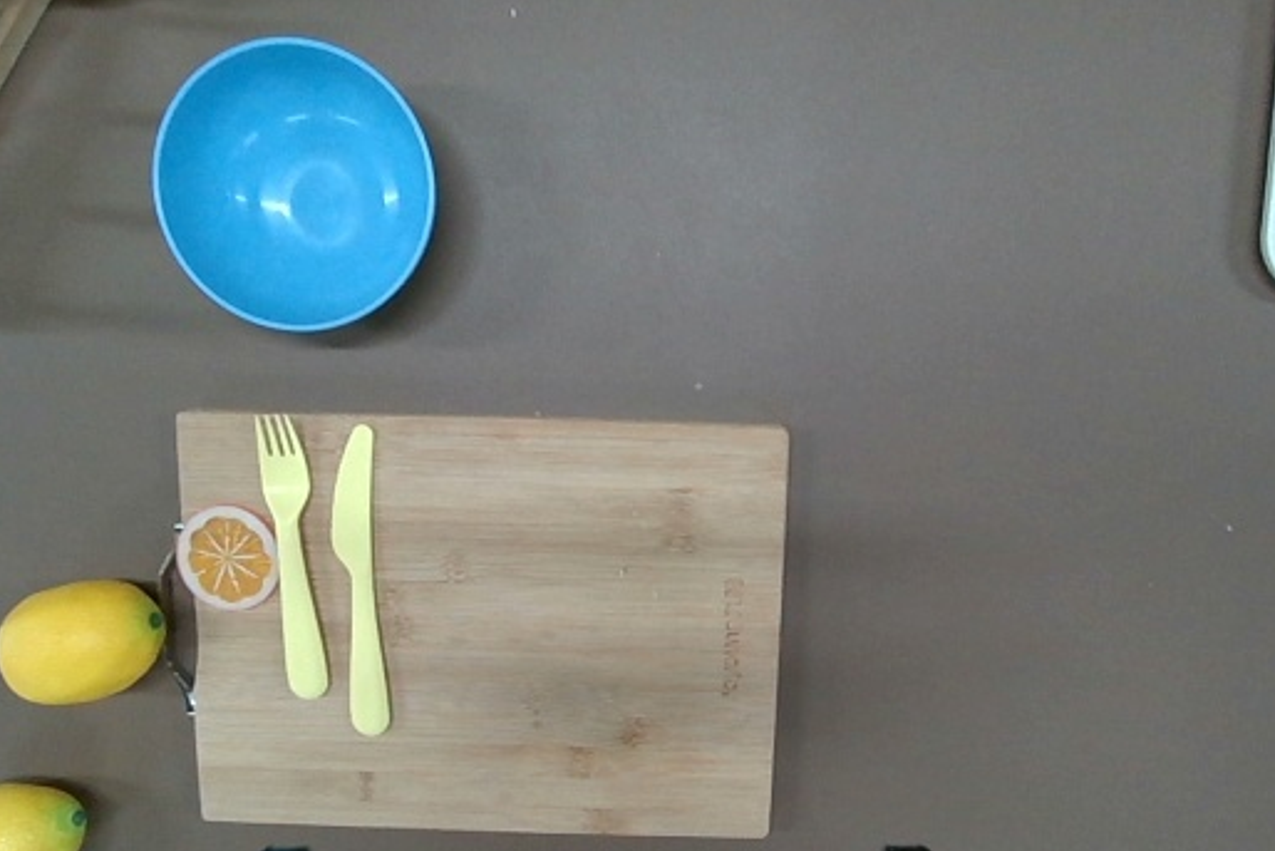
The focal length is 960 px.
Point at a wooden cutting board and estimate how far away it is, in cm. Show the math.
Location: (579, 619)
Opposite edges: (199, 616), (779, 632)
Span in the image = sqrt((779 - 199)**2 + (632 - 616)**2) = 580 px
True span ~ 32.6 cm
Distance from the camera = focal length * true span / span in the image = 960 * 32.6 / 580 = 54.0 cm
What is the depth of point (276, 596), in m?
0.535
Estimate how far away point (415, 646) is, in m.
0.541
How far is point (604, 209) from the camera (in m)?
0.512
